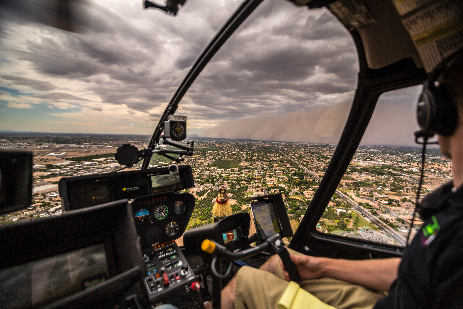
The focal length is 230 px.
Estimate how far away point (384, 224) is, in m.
0.761
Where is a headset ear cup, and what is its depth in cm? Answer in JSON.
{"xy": [437, 110], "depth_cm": 35.8}
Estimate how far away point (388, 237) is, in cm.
75.6
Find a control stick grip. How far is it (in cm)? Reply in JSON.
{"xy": [289, 265], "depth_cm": 61.8}
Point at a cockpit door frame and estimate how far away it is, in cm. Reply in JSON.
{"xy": [347, 151], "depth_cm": 81.7}
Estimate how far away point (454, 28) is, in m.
0.380
